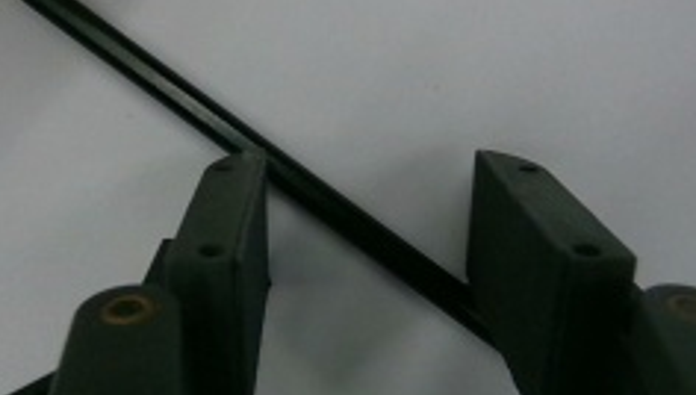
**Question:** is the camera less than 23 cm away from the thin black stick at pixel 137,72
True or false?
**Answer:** True.

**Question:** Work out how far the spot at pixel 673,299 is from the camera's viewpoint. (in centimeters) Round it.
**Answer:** 7 cm.

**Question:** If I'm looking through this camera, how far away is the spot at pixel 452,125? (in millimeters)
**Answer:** 111 mm.

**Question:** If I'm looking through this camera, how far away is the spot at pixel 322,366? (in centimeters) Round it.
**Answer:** 11 cm.

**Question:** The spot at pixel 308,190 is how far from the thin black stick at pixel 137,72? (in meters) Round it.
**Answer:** 0.04 m.

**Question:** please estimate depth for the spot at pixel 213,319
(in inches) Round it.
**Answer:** 3 in.

